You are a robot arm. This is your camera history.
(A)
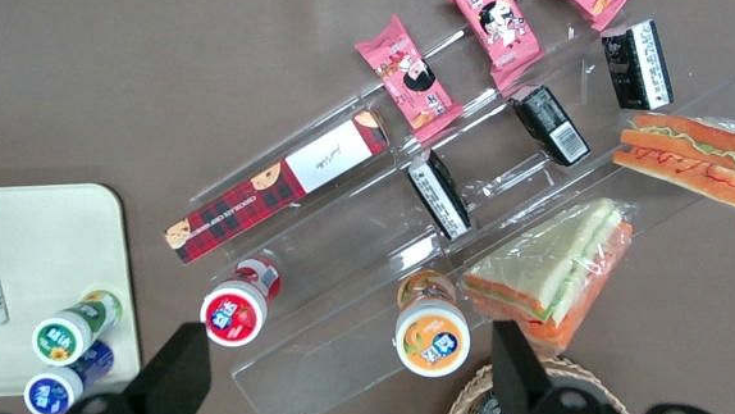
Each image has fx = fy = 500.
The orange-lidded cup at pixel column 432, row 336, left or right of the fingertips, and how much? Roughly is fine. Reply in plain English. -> The sideways correction needed to align the end effector with the orange-lidded cup at pixel column 432, row 336 is 4 cm right.
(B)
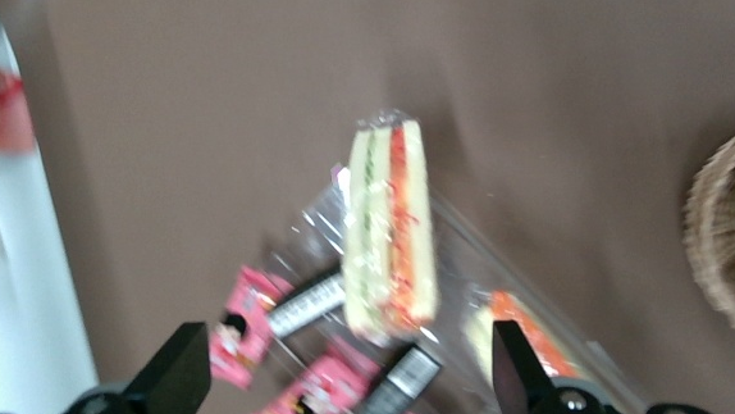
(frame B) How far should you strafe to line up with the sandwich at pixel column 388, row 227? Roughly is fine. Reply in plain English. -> Measured sideways from the fingers, the position of the sandwich at pixel column 388, row 227 is 1 cm right.
